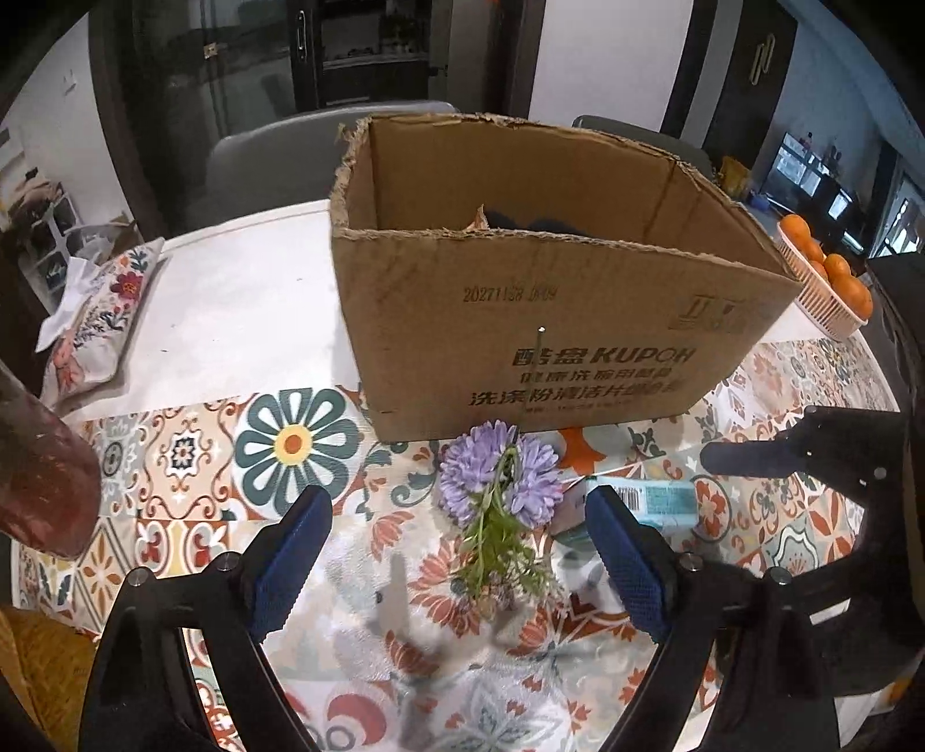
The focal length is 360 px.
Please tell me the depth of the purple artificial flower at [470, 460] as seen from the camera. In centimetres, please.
Close to 17.0 centimetres.
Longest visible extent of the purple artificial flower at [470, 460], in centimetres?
My estimate is 5.0 centimetres.
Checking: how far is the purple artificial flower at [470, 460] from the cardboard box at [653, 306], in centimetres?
I get 10.9 centimetres.
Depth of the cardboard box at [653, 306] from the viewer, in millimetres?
About 127 millimetres.
